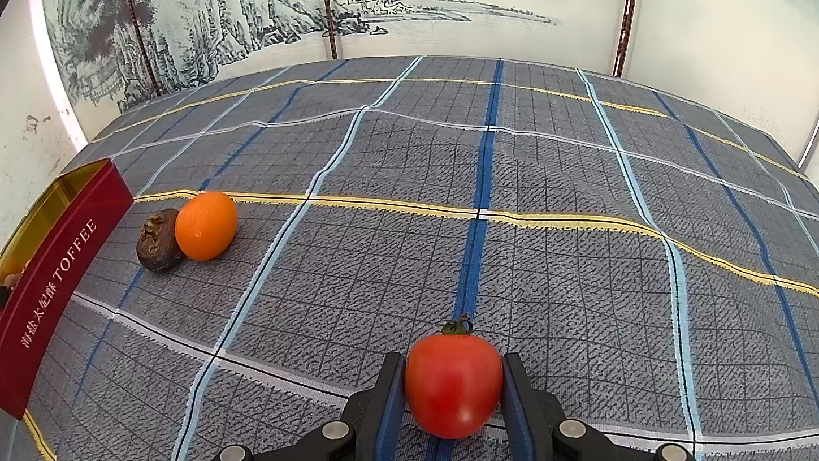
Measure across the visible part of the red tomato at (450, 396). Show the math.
Real size ≈ 3.5 cm
Endpoints: (445, 438), (460, 330)
Apparent size = √((460 − 445)² + (438 − 330)²) = 109 px
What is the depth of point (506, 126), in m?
0.25
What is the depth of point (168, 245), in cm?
15.2
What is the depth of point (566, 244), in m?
0.17
